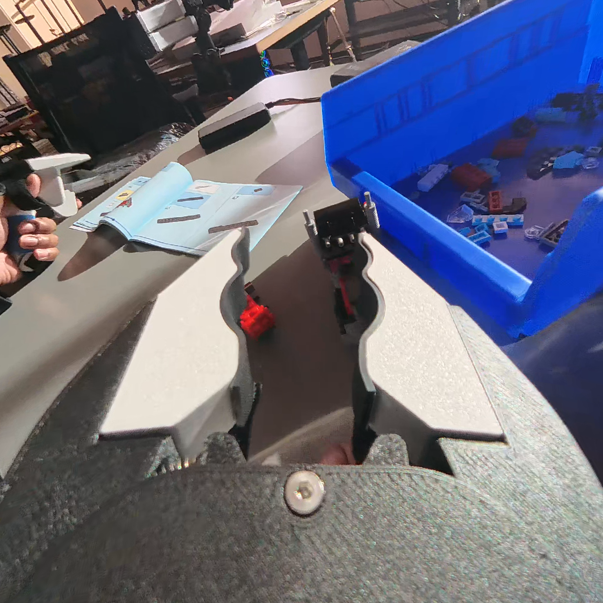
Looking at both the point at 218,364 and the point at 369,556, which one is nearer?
the point at 369,556

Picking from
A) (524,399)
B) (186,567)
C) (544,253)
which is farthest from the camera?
(544,253)

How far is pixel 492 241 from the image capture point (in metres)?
0.229

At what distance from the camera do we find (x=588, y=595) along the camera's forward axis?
0.158 ft

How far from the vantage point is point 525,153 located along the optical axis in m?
0.274

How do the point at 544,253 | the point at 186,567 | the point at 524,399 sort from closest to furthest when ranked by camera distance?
the point at 186,567, the point at 524,399, the point at 544,253

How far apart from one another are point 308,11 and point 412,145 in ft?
4.580

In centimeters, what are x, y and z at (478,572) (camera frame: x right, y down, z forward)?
(2.3, 3.5, 4.7)

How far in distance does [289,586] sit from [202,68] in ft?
5.089

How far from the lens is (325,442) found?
187 mm

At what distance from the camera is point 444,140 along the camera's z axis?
29.9 cm

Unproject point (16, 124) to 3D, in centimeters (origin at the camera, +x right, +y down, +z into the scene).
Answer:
(-249.2, -155.7, 276.2)

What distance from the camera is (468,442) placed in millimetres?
65

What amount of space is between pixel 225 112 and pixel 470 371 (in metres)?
0.752

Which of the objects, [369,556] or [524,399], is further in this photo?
[524,399]

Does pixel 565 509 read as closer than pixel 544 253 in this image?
Yes

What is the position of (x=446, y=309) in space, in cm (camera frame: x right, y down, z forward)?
(4.1, 0.2, 9.3)

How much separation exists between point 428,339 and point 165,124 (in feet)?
4.523

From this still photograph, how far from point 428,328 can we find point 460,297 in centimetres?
14.4

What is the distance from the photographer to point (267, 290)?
0.909ft

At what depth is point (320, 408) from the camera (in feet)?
0.656

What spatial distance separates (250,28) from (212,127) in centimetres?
115.1

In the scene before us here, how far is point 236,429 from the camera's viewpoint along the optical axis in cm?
21.0
